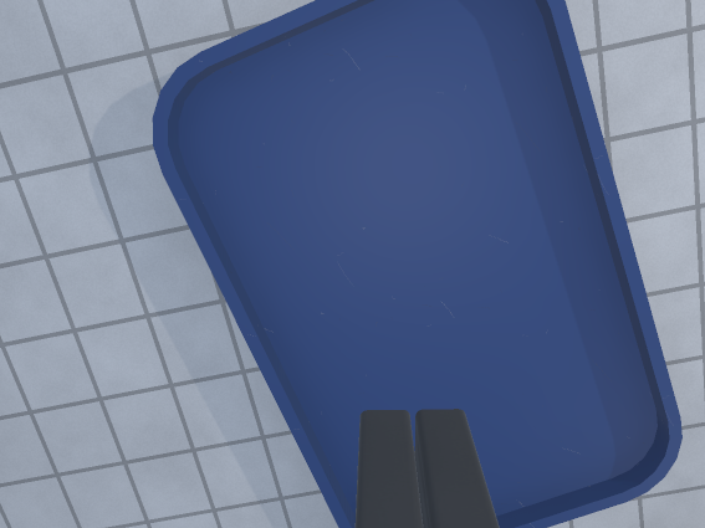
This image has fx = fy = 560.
**Question:** 0.04 m forward along the gripper axis — would that still leave it short of the tray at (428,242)?
**Answer:** Yes.

**Question:** how much do we shift the wrist sideways to center the fingers on the surface at (667,175)
Use m. Roughly is fine.
**Answer:** right by 0.11

**Question:** Must the jaws be moved left so they line up with the tray?
**Answer:** No.

**Question:** What distance separates the surface at (667,175) from the camera, in m? Roughly is fine.
**Answer:** 0.23

**Question:** What's the approach-axis offset to the surface at (246,390) from the fingertips, in m? Roughly is fine.
**Answer:** 0.10

